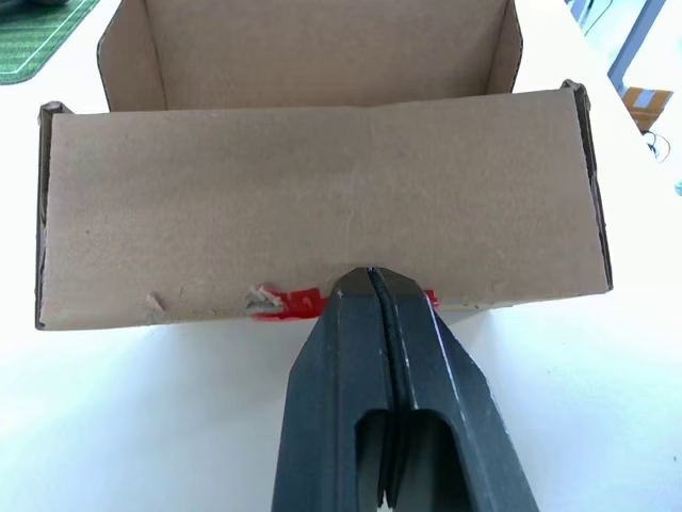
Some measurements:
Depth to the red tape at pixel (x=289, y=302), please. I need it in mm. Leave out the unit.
103
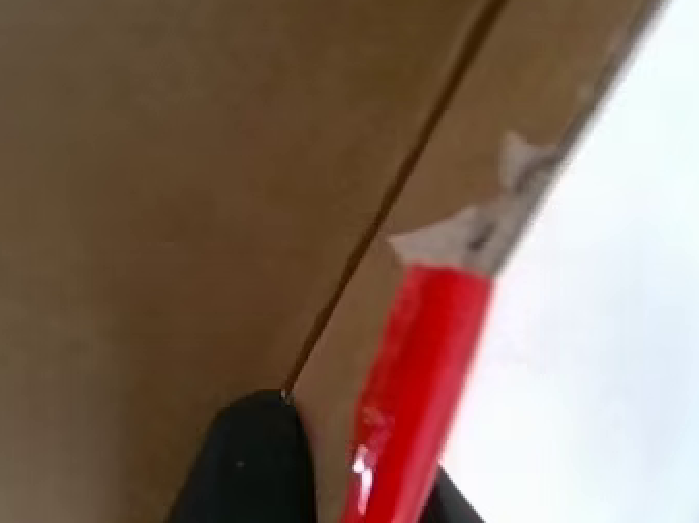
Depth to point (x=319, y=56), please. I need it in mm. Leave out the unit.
116
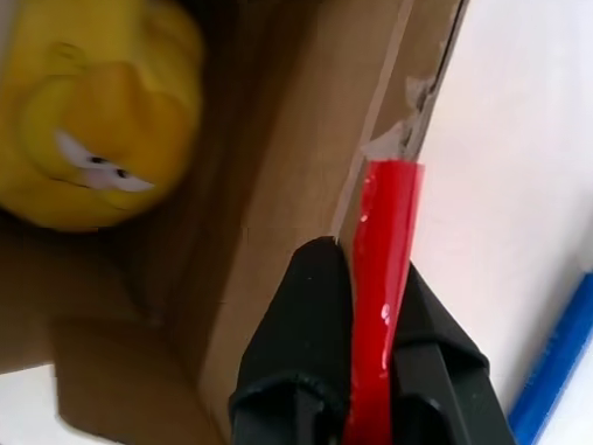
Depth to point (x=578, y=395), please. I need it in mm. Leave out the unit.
217
